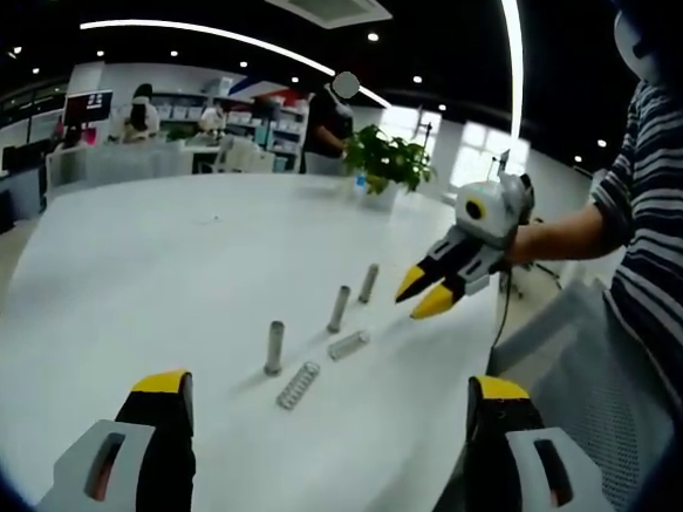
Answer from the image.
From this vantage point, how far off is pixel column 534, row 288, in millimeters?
Looks like 2851 millimeters.

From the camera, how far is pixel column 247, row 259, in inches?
Looks like 15 inches.

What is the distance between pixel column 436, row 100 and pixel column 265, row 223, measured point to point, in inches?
roughly 195 inches

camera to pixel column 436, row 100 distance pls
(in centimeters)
The camera is 393 centimeters from pixel column 436, row 100.

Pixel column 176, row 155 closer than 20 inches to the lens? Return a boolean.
false

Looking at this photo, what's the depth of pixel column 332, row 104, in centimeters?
That's 136 centimeters.

